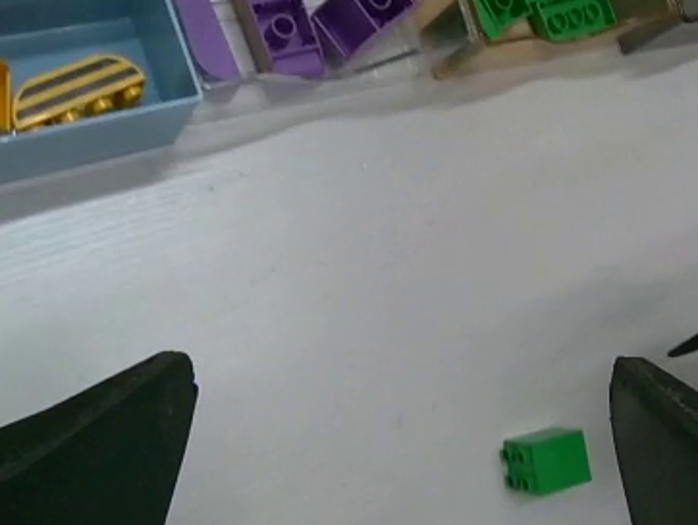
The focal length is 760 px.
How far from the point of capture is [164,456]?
0.140 meters

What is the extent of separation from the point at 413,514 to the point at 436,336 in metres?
0.104

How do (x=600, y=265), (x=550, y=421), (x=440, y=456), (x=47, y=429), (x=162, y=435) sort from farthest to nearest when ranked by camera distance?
1. (x=600, y=265)
2. (x=550, y=421)
3. (x=440, y=456)
4. (x=162, y=435)
5. (x=47, y=429)

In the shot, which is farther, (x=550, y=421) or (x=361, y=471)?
(x=550, y=421)

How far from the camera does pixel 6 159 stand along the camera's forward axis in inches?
13.49

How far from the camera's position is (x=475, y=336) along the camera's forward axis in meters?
0.464

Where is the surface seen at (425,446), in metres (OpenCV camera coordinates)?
(0.045, 0.108, 0.441)

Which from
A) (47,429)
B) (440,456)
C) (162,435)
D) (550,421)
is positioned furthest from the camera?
(550,421)

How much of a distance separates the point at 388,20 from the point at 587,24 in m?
0.172

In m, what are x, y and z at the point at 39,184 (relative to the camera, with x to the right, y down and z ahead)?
(-0.152, -0.038, 0.390)

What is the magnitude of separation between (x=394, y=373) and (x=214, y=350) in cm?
10.4

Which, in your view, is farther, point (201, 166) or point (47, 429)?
point (201, 166)

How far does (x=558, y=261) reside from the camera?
19.49 inches

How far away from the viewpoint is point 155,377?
13.6 centimetres

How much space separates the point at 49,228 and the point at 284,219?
120 millimetres

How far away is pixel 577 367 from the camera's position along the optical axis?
19.19 inches

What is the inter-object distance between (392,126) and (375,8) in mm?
71

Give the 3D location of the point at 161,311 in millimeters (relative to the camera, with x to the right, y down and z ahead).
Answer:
(-96, 26, 401)

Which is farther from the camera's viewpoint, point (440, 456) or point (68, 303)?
point (440, 456)

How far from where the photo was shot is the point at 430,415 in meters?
0.445

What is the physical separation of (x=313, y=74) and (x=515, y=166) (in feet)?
0.493

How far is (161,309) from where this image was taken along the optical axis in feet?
1.316

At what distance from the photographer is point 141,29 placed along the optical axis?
1.311 ft
